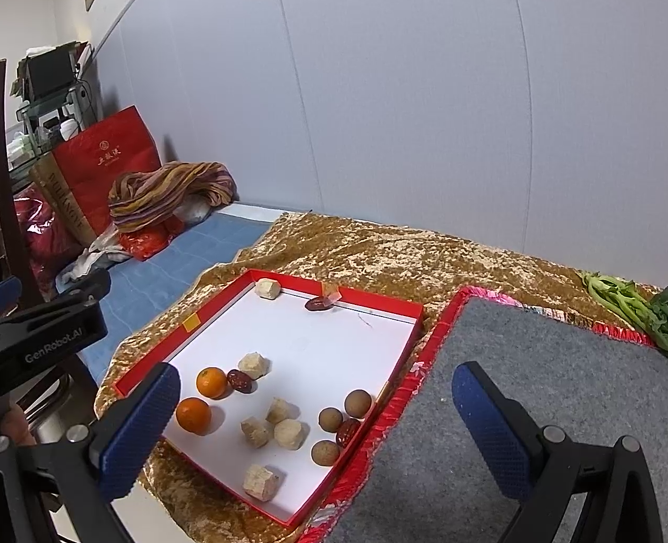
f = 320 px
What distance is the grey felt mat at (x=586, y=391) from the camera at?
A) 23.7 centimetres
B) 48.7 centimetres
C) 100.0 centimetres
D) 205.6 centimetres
A
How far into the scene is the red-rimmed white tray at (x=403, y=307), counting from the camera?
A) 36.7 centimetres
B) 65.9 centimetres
A
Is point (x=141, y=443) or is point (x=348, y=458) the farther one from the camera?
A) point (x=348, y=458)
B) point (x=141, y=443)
A
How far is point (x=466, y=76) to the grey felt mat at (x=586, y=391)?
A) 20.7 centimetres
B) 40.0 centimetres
B
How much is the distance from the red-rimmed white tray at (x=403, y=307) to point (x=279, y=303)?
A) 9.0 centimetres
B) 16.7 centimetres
B
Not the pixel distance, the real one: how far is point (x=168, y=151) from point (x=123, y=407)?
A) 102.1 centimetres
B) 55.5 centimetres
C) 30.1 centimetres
A
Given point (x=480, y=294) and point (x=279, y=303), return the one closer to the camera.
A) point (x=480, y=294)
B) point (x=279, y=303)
A
